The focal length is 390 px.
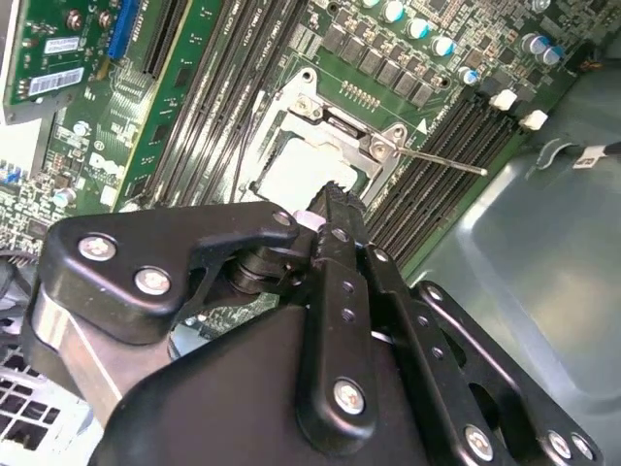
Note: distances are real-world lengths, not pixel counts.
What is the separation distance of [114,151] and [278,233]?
152 millimetres

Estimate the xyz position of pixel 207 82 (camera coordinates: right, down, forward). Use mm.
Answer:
(-50, -74, 190)

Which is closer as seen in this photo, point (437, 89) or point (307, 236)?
point (307, 236)

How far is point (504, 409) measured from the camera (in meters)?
0.091

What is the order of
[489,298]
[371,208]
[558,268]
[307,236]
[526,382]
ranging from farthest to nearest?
[371,208] > [489,298] > [558,268] > [307,236] > [526,382]

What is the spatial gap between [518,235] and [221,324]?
0.648 feet

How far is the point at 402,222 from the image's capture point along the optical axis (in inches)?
9.07

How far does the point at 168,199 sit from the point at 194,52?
3.31 inches

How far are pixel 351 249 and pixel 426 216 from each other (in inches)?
4.88

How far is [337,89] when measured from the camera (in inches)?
7.67

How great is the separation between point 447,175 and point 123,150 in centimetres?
18.0

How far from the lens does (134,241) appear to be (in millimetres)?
75

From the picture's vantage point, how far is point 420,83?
0.189 metres

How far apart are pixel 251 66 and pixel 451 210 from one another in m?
0.137

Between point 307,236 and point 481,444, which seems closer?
point 481,444

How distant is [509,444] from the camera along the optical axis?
0.085m

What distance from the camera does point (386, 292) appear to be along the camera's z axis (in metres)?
0.103

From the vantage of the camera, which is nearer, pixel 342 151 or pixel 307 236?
pixel 307 236

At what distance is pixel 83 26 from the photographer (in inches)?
5.84

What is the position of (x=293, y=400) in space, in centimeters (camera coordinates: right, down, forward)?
(-0.3, 2.9, 6.5)

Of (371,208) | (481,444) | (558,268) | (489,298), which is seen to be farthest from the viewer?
(371,208)

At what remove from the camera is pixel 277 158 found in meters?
0.205

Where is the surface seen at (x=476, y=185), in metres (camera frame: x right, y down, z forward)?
(0.097, -0.026, 0.220)
